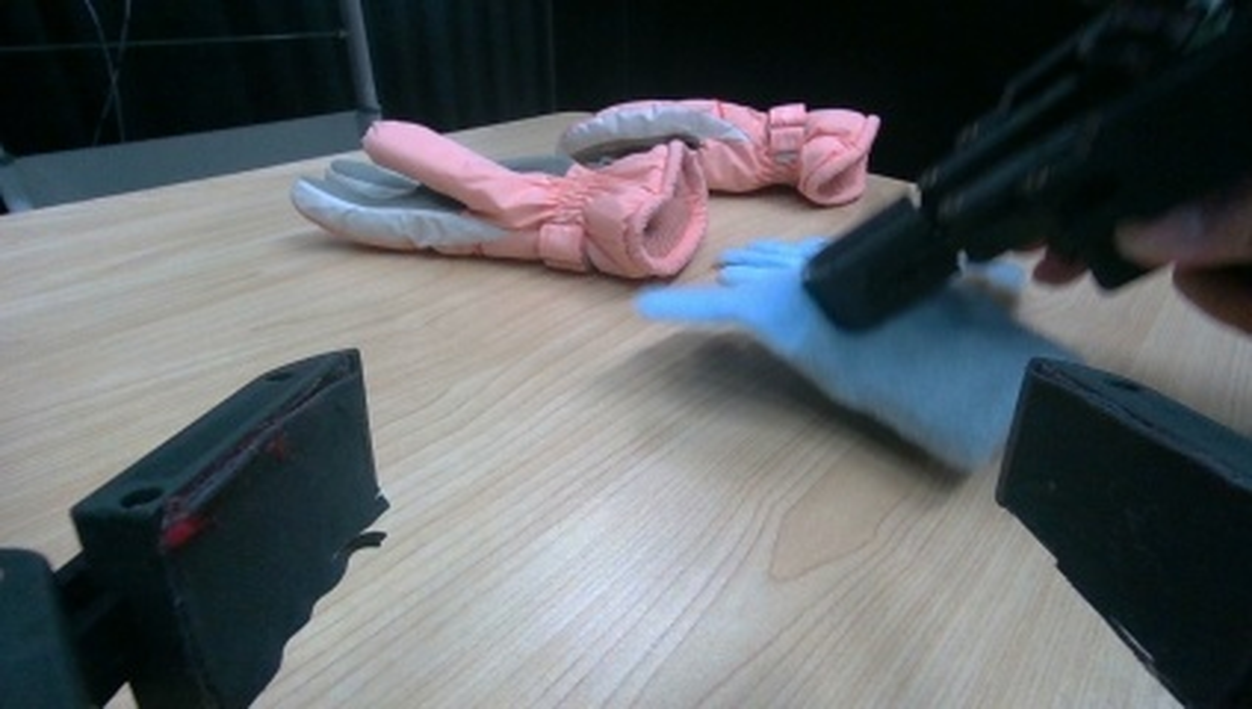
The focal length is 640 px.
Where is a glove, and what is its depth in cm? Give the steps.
Pixel: (789, 146)
Endpoints: (579, 123), (866, 161)
Size in pixels = sqrt((866 - 579)^2 + (161 - 123)^2) = 290 px
Actual size: about 17.7 cm
Distance = focal length * actual size / size in pixels = 640 * 17.7 / 290 = 39.1 cm
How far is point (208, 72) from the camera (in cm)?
135.8
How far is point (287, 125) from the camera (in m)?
1.395
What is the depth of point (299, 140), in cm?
139.4
